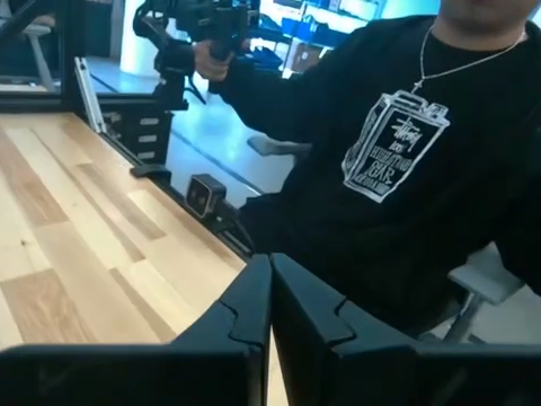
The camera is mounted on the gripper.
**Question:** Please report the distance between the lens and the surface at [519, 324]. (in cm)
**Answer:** About 166 centimetres from the camera.

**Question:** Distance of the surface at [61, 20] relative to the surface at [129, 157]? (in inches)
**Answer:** approx 11 inches

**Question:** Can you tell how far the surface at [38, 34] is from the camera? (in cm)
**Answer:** Somewhere near 181 centimetres.

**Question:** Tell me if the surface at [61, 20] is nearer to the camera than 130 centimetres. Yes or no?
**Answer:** yes

